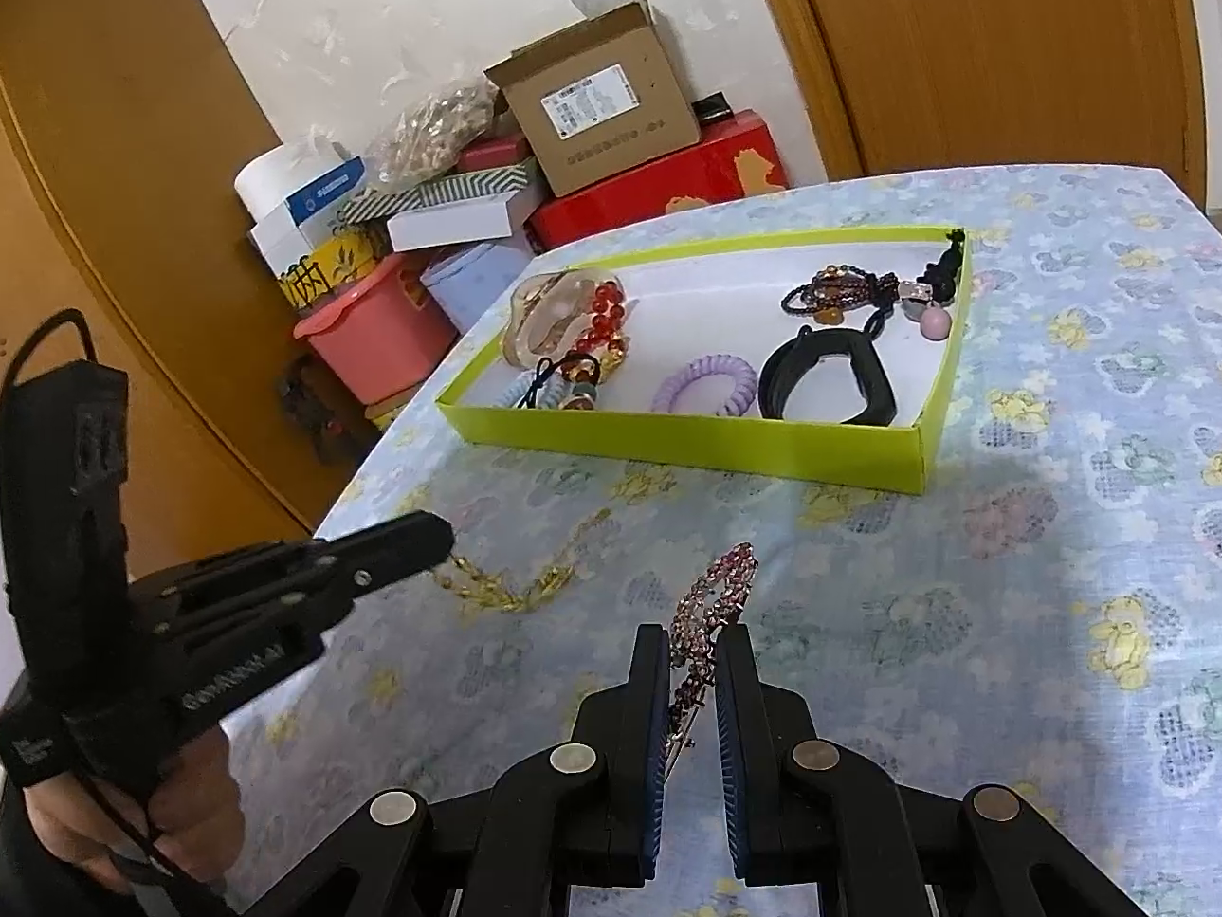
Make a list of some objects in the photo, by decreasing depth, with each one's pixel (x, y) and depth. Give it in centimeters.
red box: [737, 156]; 77.0 cm
red box: [483, 153]; 71.6 cm
brown cardboard box: [593, 100]; 70.5 cm
dark beaded bracelet: [836, 289]; 28.3 cm
purple coil hair tie: [743, 394]; 25.8 cm
gold bracelet: [487, 590]; 24.8 cm
yellow-green box: [899, 459]; 18.7 cm

